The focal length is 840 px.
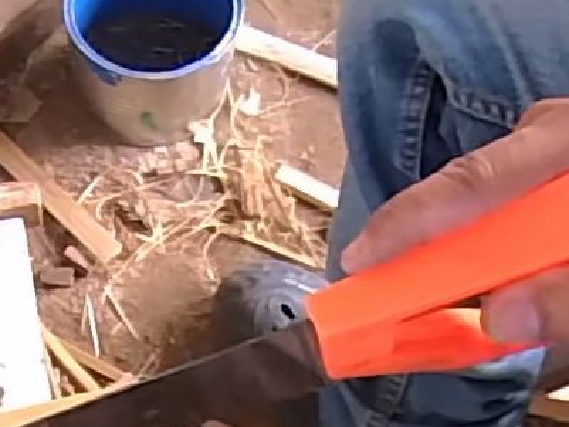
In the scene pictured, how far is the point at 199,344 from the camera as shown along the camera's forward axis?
2.381ft

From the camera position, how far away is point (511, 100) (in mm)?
456

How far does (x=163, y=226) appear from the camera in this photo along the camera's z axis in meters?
0.757

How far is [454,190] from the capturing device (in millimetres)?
275

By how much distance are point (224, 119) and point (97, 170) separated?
13.6 centimetres

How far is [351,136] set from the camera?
53.6 centimetres

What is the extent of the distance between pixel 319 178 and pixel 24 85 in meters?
0.295

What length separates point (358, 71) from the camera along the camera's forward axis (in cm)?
53.1

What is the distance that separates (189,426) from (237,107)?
0.312 m

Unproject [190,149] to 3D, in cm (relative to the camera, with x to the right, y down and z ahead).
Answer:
(-9.0, -6.0, 80.1)

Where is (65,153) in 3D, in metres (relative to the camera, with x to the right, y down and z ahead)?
(-0.203, -0.056, 0.769)

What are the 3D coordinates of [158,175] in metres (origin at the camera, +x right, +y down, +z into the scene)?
(-0.117, -0.036, 0.780)

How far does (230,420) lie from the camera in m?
0.705

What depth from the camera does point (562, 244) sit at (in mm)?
276

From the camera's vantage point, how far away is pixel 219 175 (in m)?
0.793
